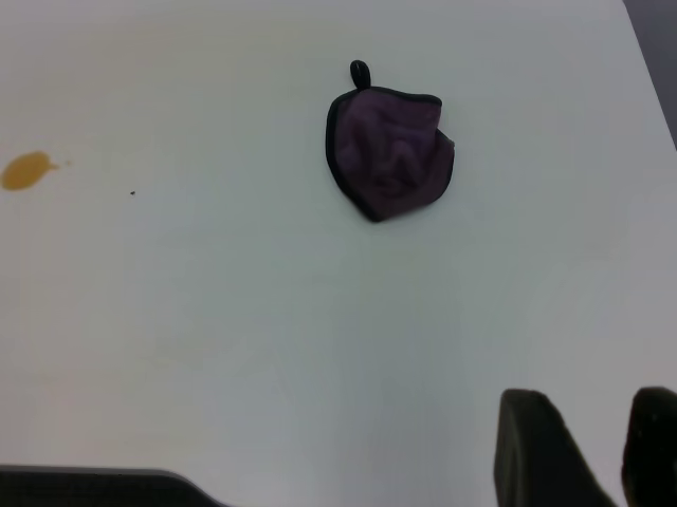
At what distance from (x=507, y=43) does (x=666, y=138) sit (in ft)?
0.63

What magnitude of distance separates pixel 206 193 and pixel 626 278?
0.38 meters

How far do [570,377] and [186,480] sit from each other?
30.0 cm

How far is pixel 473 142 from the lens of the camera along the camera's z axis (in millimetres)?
631

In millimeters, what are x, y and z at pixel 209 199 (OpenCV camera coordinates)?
(-111, -54, 583)

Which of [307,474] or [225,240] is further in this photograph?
[225,240]

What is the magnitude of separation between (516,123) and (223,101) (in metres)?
0.29

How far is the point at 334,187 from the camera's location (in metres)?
0.60

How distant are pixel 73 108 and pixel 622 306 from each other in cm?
53.7

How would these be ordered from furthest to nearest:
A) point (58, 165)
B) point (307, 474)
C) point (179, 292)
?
point (58, 165), point (179, 292), point (307, 474)

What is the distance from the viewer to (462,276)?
0.55m

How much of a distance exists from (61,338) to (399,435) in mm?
272

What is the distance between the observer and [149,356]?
503 millimetres

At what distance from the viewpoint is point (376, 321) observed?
0.53 meters

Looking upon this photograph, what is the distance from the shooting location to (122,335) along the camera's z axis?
1.680ft

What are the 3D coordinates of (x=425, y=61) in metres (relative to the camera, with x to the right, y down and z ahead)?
(0.099, -0.210, 0.686)

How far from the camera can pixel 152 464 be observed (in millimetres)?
462

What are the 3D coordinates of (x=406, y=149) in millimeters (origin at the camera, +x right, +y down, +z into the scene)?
(69, -102, 597)

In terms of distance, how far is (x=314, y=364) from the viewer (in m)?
0.50

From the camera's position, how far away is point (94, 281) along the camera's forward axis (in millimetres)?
536

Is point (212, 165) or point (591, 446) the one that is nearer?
point (591, 446)

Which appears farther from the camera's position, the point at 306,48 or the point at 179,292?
the point at 306,48

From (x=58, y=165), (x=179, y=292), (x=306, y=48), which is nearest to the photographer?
(x=179, y=292)
